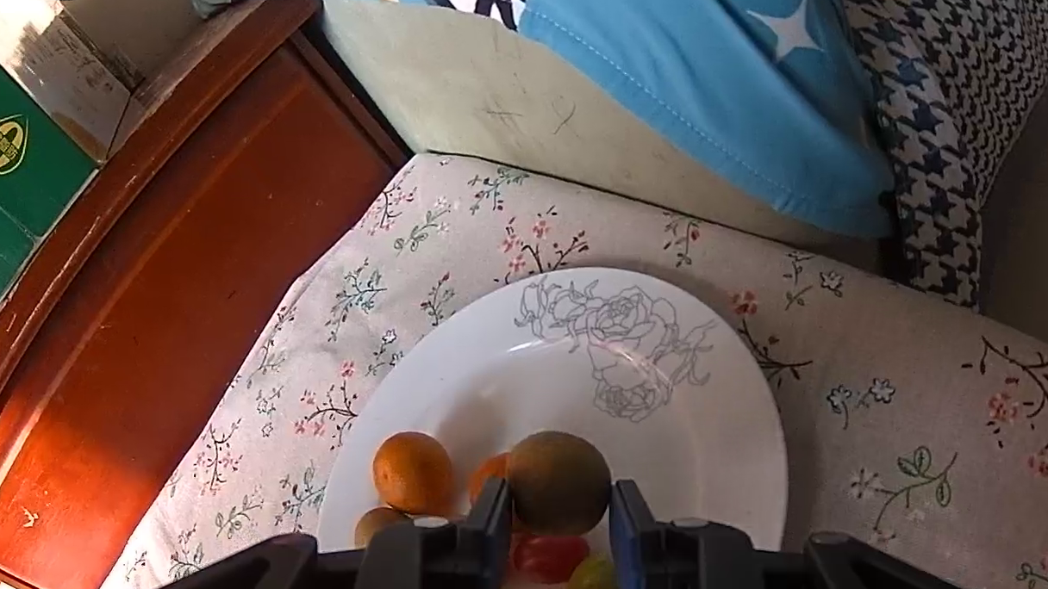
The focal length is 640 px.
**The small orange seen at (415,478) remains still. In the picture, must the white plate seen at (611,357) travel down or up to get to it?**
down

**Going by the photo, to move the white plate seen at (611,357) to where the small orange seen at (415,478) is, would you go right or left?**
left

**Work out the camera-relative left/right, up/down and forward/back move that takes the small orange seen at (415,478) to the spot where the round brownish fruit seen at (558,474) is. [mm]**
right by 55 millimetres, then up by 25 millimetres, then back by 107 millimetres

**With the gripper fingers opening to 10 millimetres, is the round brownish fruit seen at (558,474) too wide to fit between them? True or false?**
true

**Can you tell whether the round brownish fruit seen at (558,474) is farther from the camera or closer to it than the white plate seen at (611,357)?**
closer

